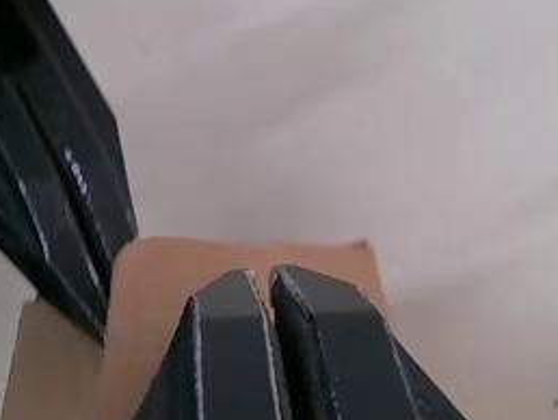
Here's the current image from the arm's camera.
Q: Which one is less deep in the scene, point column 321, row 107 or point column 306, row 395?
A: point column 306, row 395
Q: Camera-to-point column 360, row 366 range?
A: 72 millimeters
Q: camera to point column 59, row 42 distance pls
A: 165 millimeters
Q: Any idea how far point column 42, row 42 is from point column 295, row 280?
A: 95 millimeters
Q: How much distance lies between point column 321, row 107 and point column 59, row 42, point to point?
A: 118 millimeters
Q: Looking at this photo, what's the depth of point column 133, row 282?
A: 118 millimeters
